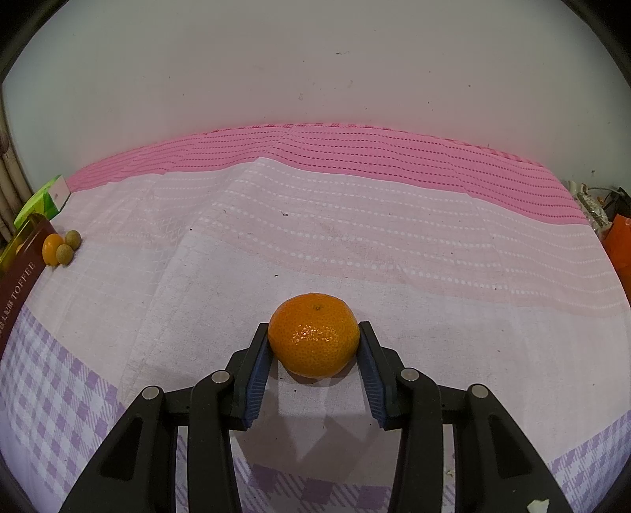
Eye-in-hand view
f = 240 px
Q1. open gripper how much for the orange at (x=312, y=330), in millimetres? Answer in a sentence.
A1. The orange at (x=312, y=330) is approximately 38 mm in width.

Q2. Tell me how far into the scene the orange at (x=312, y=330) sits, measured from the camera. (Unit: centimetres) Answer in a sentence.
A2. The orange at (x=312, y=330) appears at a camera distance of 9.5 cm.

